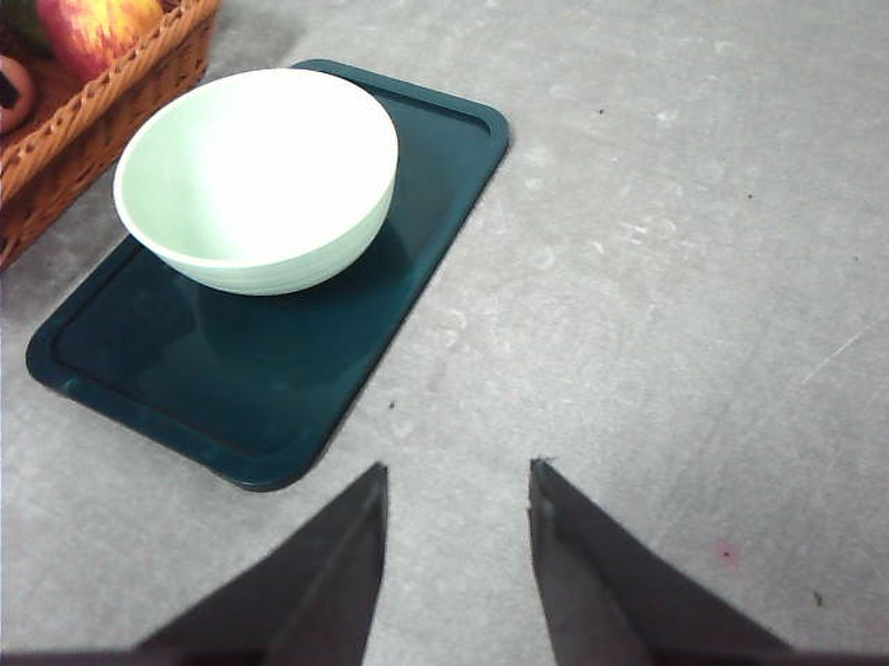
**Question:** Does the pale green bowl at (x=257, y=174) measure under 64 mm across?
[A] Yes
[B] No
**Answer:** [B]

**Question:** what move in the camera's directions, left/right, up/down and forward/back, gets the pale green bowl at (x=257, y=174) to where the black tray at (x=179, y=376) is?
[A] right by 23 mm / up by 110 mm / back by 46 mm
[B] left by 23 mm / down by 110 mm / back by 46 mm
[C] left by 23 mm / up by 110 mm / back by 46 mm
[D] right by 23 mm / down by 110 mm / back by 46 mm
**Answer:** [B]

